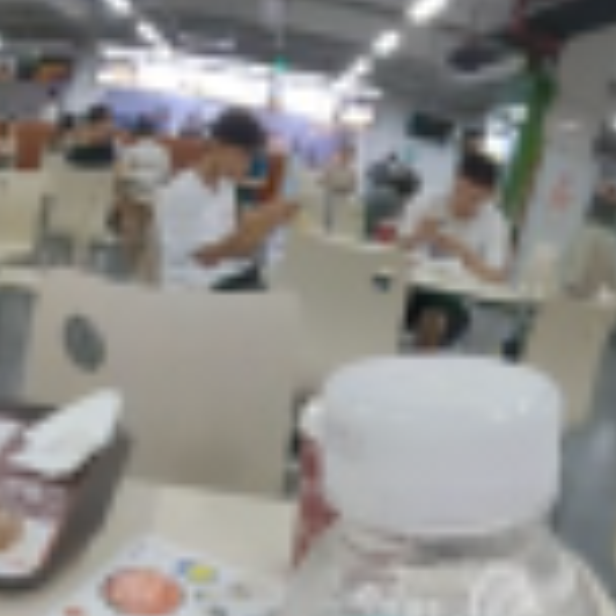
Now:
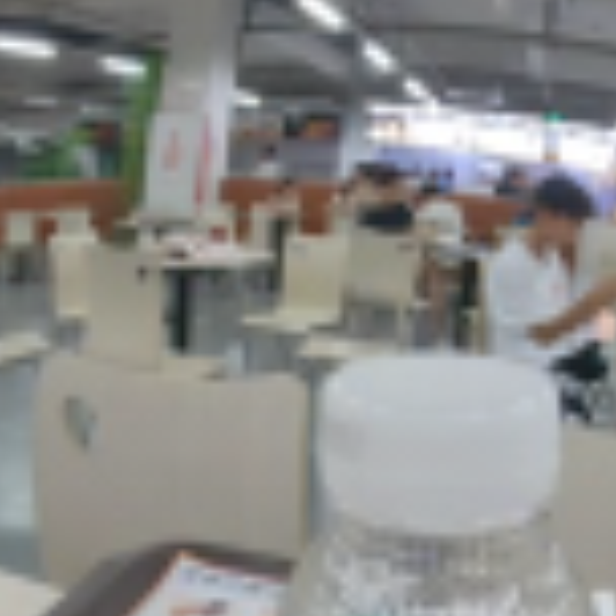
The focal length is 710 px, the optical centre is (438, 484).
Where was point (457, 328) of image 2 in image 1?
[146, 260]
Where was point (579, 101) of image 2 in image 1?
[310, 51]
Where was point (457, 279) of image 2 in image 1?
[148, 213]
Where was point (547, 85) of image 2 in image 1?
[280, 34]
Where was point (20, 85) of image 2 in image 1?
out of view
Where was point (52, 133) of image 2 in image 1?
out of view
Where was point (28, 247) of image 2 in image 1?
out of view
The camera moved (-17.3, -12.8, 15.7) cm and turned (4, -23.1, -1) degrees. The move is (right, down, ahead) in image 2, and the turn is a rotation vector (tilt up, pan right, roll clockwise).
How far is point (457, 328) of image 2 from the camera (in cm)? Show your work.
Same point in image 1: (146, 260)
Lens distortion: too large to triangulate
Estimated depth ≈ 467.6 cm
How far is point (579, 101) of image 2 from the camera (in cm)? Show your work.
Same point in image 1: (310, 51)
Lens distortion: too large to triangulate
Estimated depth ≈ 722.1 cm
